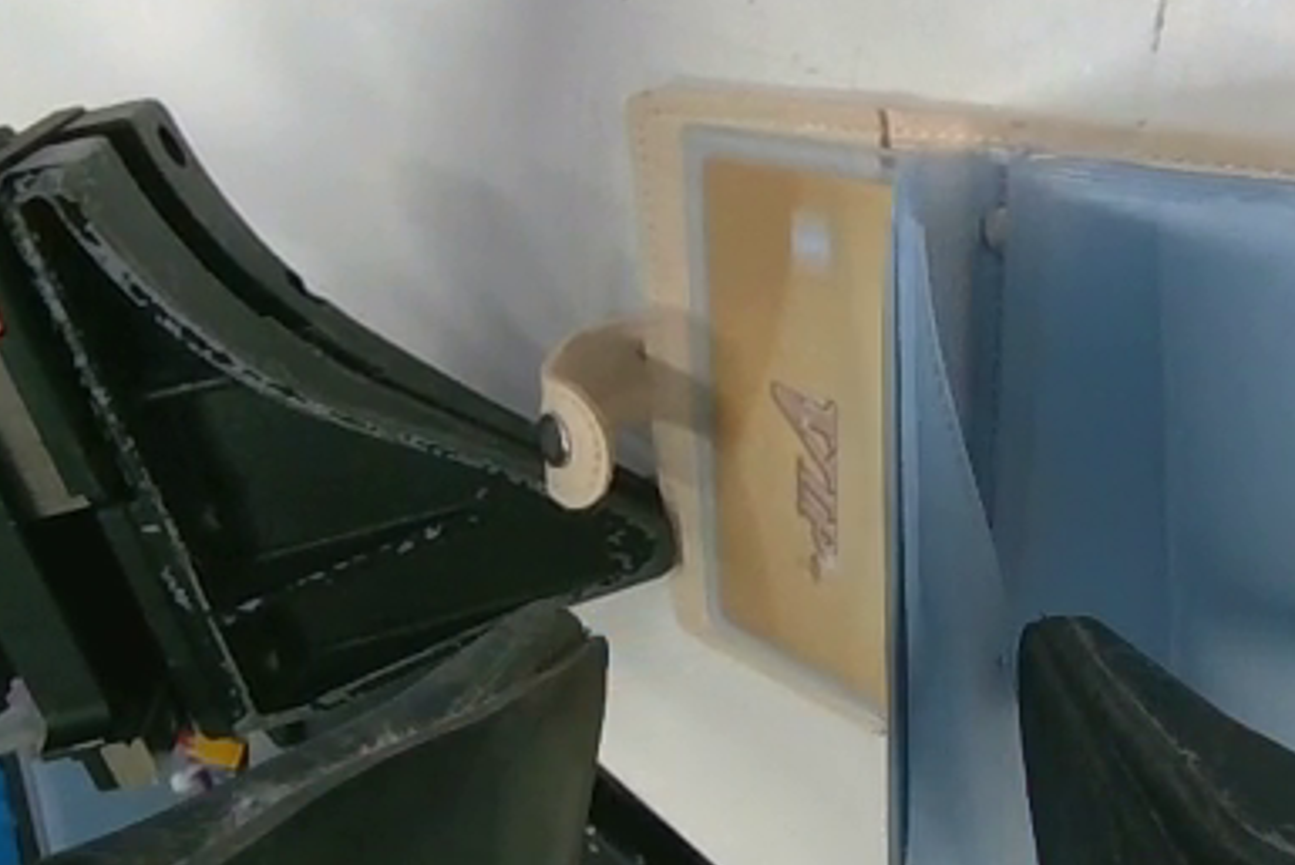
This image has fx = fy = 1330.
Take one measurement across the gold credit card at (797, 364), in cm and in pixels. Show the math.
True size ≈ 8.7 cm
Opposite edges: (797, 169), (797, 661)
Size in pixels = 661 - 169 = 492 px
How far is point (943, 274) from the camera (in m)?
0.18
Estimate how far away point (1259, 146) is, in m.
0.16
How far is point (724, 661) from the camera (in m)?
0.26
